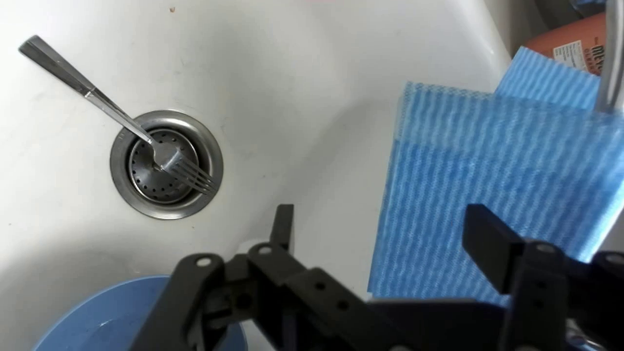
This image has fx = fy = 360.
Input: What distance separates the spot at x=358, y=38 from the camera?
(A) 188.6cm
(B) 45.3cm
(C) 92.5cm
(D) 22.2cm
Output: (B) 45.3cm
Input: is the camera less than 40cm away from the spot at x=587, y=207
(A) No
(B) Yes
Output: (B) Yes
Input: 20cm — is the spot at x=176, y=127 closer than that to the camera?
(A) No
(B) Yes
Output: (A) No
